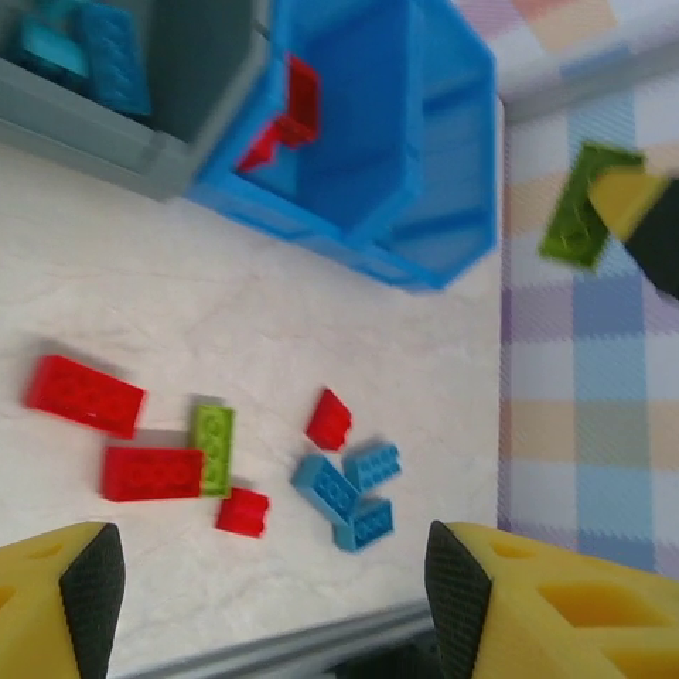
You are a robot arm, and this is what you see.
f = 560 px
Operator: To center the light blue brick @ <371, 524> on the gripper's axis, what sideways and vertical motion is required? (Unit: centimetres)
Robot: right: 9.1 cm / down: 29.7 cm
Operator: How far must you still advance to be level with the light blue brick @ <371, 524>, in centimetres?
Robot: 31.0 cm
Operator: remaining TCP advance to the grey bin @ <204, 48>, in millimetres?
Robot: 306 mm
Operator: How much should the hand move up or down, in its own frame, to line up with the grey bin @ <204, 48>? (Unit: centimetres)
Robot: up: 8.5 cm
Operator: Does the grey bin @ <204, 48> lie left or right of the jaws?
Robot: left
